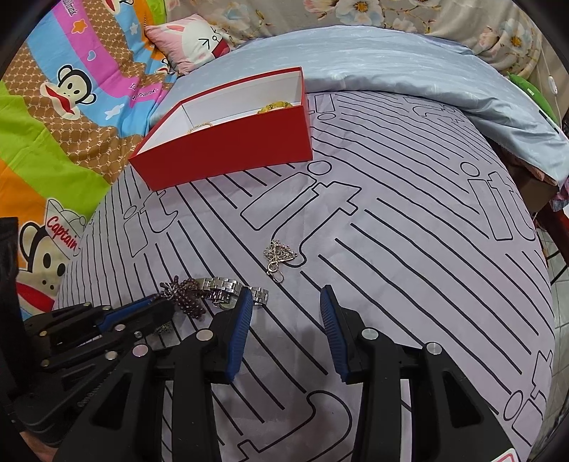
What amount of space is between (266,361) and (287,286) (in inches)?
2.21

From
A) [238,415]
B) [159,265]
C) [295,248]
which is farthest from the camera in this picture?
[159,265]

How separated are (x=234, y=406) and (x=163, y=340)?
0.274 feet

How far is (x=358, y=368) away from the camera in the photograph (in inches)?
2.53

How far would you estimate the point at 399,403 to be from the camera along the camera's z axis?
0.043 meters

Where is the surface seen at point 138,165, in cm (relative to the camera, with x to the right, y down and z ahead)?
(-18.9, -9.5, 22.5)

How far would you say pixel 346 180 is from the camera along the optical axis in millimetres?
198

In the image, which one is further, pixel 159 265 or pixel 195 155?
pixel 195 155

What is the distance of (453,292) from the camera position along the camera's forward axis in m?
0.121

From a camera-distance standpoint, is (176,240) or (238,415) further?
(176,240)

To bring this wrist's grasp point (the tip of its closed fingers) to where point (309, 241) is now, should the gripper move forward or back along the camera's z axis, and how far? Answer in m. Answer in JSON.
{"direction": "forward", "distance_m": 0.044}

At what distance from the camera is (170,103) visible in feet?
1.384

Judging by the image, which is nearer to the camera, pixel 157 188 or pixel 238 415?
pixel 238 415

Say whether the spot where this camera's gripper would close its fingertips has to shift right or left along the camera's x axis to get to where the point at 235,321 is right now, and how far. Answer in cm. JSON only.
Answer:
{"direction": "left", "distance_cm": 2.3}

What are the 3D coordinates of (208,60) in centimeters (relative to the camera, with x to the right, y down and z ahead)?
(-34.3, -79.3, 69.1)

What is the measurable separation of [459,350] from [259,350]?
0.460 ft

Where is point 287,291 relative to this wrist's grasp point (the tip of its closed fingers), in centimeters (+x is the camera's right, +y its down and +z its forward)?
(0.0, 0.1, 2.7)

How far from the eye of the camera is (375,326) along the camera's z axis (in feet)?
0.418

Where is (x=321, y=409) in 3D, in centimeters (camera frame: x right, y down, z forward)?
(2.3, 10.7, 10.7)

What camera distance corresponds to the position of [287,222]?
18.8 cm

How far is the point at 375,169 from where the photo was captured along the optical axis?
19.7 cm

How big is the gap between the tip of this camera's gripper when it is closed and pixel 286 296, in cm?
2.5

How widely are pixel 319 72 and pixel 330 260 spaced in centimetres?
34.8

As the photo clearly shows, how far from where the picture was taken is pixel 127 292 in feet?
0.615

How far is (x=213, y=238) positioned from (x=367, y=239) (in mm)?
135

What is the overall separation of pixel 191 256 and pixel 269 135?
0.454 feet

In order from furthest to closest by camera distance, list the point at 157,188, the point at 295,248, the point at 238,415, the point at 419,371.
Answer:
the point at 157,188, the point at 295,248, the point at 238,415, the point at 419,371
